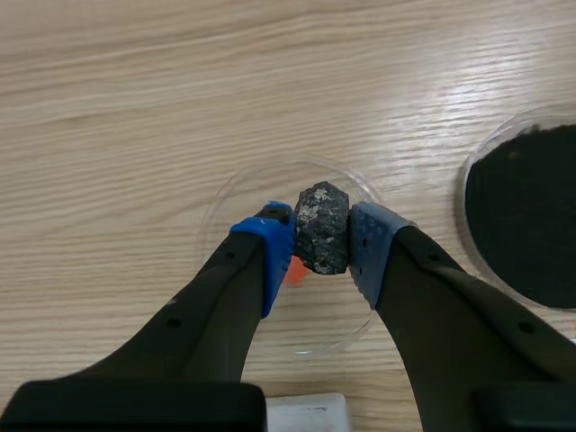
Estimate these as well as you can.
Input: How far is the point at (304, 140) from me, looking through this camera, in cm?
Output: approximately 17.6 cm
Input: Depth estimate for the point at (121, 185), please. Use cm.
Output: approximately 18.5 cm
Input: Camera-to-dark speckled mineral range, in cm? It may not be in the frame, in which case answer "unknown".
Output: approximately 13.7 cm
